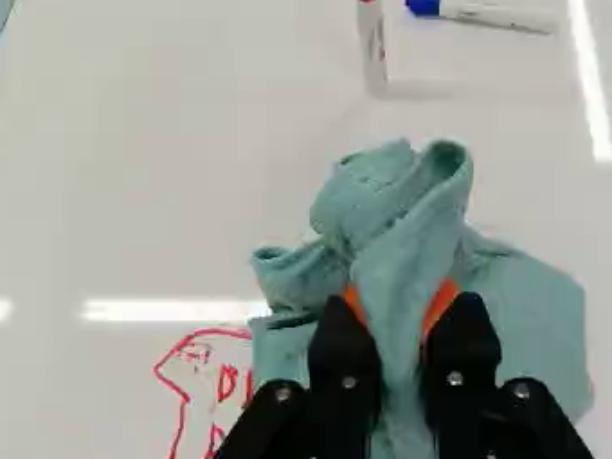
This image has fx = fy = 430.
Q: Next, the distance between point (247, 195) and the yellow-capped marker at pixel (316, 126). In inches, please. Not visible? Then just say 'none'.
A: none
Q: I'd like the distance from the camera to the red-capped marker at pixel (369, 29). In inches, please. Not visible? Then just say 'none'.
A: 10.5 inches
Q: distance from camera to point (191, 420) (inches)?
A: 10.9 inches
